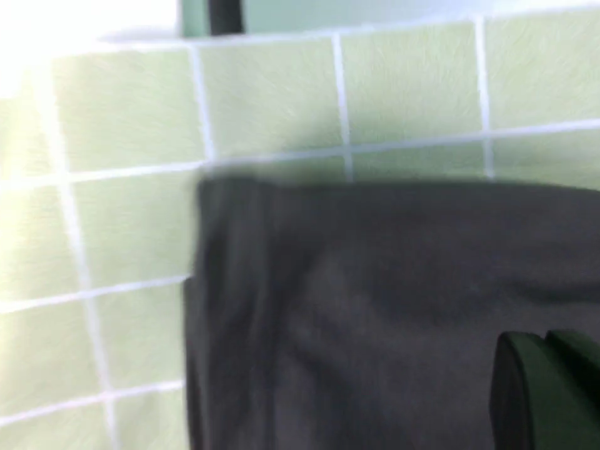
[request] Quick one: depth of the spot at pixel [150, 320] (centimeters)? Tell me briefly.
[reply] 20.5 centimetres or so.
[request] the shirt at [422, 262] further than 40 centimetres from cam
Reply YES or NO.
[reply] NO
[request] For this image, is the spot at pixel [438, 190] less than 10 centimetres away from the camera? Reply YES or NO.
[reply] NO
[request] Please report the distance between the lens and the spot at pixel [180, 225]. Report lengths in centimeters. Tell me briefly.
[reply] Close to 20.2 centimetres.
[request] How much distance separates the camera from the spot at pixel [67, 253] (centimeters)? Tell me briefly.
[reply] Looks like 19.4 centimetres.
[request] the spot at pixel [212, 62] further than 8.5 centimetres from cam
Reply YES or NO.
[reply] YES
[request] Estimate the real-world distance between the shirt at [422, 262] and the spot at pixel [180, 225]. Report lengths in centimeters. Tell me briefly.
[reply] Around 8.6 centimetres, point to point.
